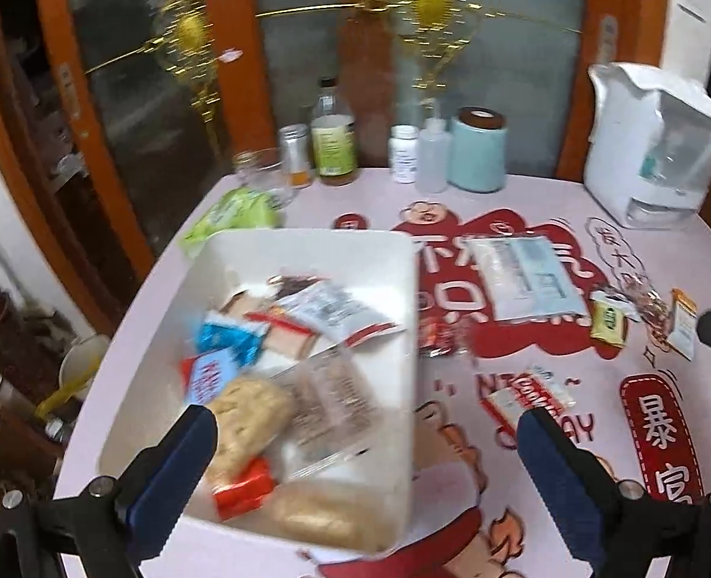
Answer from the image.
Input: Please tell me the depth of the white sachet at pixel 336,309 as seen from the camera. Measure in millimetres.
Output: 356 millimetres
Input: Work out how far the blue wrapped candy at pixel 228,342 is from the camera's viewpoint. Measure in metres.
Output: 0.382 metres
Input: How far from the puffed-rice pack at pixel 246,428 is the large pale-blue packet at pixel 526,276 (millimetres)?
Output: 363 millimetres
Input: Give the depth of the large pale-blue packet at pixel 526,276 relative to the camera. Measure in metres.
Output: 0.427 metres
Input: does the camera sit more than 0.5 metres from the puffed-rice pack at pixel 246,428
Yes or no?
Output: no
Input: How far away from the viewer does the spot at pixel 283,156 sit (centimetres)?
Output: 61.4 centimetres
